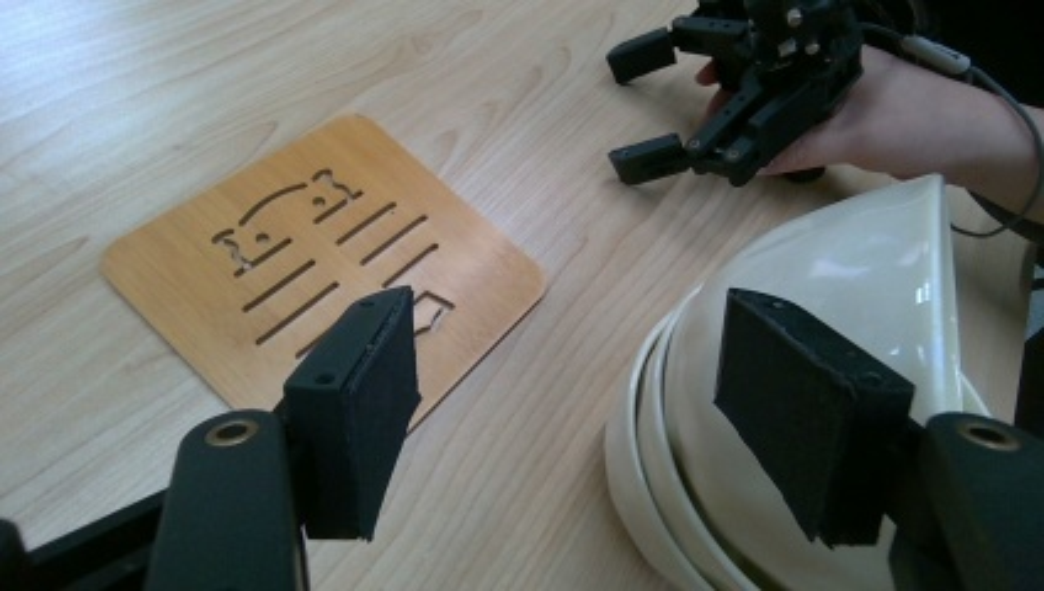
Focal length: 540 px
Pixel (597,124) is 0.0 cm above the work surface.
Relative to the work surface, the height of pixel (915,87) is 8.8 cm.
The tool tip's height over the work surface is 12.3 cm.
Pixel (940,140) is 7.9 cm above the work surface.
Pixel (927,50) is 10.0 cm above the work surface.
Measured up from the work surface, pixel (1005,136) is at 9.1 cm.
